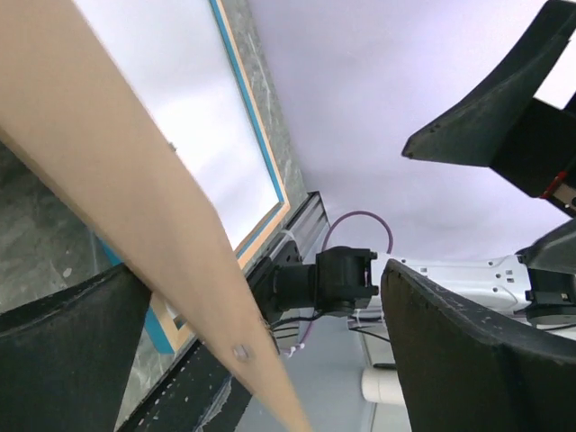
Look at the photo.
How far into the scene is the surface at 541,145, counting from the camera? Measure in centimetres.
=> 23.4 cm
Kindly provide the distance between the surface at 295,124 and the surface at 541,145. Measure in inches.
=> 22.5 in
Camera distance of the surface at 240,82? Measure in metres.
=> 0.578 m
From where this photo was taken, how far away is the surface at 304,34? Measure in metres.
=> 0.697 m
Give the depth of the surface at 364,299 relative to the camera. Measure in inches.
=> 19.3 in
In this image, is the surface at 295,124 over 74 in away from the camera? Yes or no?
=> no
